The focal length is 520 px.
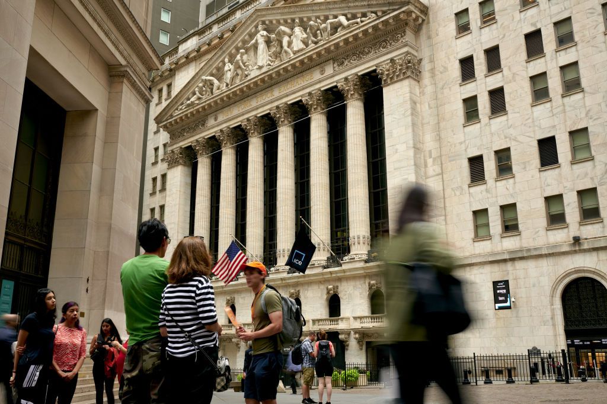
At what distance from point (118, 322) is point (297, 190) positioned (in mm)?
27562

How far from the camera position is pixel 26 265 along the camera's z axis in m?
14.9

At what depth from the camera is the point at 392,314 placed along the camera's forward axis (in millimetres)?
4688

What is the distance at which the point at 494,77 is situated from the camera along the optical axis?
32062 millimetres

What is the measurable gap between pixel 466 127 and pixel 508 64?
4.41 meters

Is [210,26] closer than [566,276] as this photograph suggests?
No

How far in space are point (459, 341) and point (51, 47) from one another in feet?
85.1

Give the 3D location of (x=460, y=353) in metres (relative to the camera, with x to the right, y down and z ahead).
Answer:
(9.08, 8.81, 30.12)

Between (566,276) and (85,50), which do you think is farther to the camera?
(566,276)

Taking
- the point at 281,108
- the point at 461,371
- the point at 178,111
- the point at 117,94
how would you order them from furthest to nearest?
the point at 178,111 > the point at 281,108 > the point at 461,371 > the point at 117,94

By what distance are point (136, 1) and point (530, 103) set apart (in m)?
22.5

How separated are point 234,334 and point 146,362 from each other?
3723 centimetres

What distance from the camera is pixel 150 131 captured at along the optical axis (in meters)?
58.4

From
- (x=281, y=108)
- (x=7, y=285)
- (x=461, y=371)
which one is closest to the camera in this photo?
(x=7, y=285)

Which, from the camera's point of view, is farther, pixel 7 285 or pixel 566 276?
pixel 566 276

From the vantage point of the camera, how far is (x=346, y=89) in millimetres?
38281

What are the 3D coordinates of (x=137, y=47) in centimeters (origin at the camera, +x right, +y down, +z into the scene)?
(-567, -529, 1775)

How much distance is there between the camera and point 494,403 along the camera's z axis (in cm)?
1316

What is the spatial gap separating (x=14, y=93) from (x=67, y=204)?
4900 mm

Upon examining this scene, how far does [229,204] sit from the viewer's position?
45.3 meters

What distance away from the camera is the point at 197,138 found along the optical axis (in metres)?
49.2

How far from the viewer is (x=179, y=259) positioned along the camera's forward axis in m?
5.30

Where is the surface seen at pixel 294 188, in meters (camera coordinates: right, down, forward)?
(-0.74, -1.07, 41.81)
